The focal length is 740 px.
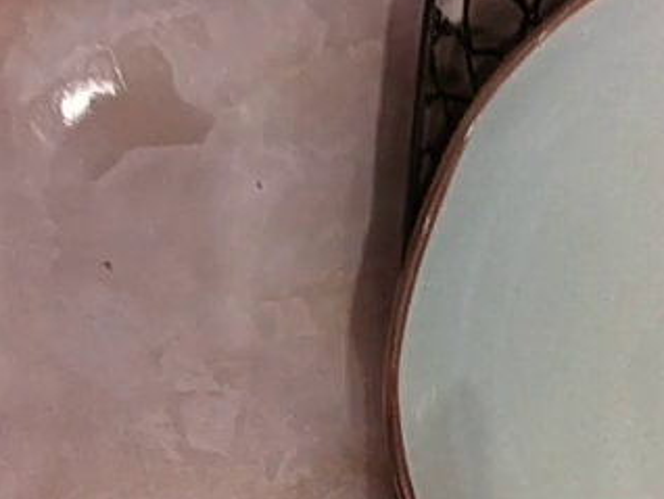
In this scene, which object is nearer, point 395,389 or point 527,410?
point 395,389

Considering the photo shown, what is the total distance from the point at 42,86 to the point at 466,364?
0.12 meters

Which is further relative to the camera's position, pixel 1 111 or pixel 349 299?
pixel 349 299

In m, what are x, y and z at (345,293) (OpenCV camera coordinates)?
(0.003, 0.011, 0.183)

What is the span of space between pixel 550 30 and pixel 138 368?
4.80 inches

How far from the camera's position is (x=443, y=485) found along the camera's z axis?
164 mm

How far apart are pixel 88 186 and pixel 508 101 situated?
0.312 ft

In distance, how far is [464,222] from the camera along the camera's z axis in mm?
155

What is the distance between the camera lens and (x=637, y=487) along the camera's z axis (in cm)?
19.7

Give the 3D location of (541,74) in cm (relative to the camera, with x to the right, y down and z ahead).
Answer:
(4.6, -3.8, 15.4)

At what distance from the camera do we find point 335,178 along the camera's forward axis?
17.8 cm

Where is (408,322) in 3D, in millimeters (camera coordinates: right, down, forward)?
(16, 15, 151)

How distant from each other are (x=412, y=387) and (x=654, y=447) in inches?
3.65

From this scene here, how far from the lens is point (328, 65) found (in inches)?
6.84

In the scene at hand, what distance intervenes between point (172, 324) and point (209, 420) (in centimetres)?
2.6

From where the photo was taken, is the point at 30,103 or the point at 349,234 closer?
the point at 30,103

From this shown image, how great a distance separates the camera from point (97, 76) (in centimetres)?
15.9

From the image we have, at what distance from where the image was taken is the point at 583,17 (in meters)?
0.15

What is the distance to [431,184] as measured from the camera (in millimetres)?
157

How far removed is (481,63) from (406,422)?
82mm

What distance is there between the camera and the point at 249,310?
0.580 ft
